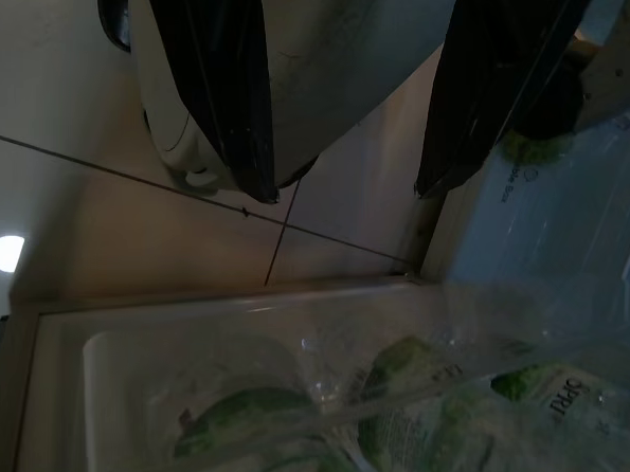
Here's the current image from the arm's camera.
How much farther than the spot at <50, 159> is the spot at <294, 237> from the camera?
~0.191 m.
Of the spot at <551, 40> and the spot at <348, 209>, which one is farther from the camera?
The spot at <348, 209>.
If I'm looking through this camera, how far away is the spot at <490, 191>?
~0.620 m.
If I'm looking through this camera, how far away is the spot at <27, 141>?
~0.410 m.
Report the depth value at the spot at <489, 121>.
~0.081 m.
